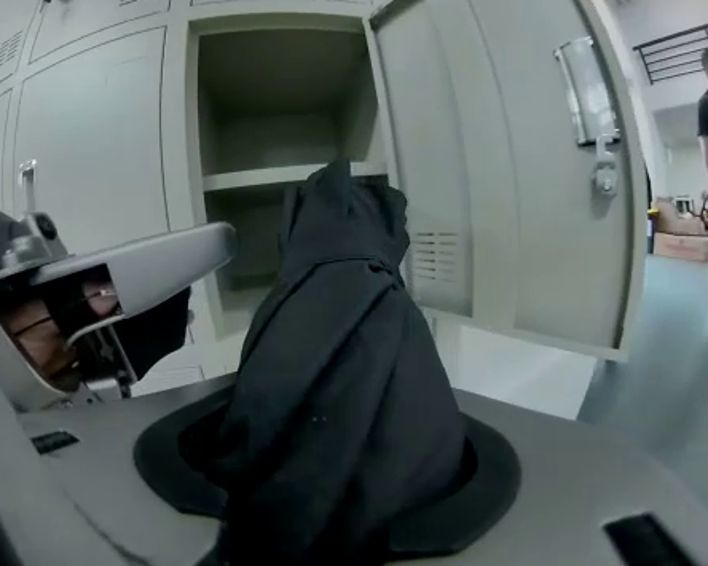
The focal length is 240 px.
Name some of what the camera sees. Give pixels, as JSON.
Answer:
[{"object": "folded black umbrella", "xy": [337, 318]}]

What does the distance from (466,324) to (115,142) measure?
17.97 inches

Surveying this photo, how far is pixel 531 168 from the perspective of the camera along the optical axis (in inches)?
6.88

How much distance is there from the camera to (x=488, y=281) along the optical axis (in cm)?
23.4

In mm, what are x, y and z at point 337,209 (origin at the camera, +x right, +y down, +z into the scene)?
(-8, -34, 108)

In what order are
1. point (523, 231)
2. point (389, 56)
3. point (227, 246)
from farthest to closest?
point (389, 56) → point (523, 231) → point (227, 246)

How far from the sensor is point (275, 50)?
0.260m

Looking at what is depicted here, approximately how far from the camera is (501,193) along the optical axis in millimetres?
200

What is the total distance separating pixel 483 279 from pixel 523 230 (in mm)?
63

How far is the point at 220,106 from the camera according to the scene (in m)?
0.410

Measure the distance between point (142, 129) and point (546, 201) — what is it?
42.1 cm

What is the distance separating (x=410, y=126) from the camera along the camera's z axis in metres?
0.257

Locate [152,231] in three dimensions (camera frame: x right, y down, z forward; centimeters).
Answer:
(-22.5, -5.1, 21.2)

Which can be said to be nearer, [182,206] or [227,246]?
[227,246]

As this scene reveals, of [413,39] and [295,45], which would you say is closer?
[413,39]

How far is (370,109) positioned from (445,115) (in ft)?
0.741

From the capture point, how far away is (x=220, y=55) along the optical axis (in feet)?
0.763

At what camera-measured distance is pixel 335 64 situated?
1.136 ft
